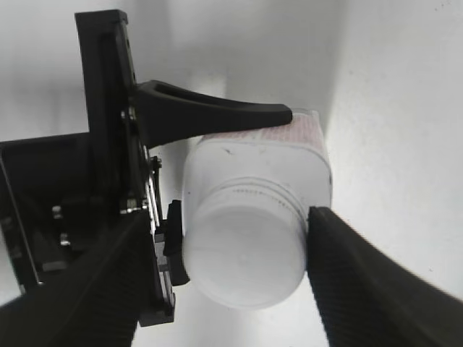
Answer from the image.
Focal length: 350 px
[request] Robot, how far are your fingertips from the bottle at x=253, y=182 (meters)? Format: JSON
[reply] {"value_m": 0.020}
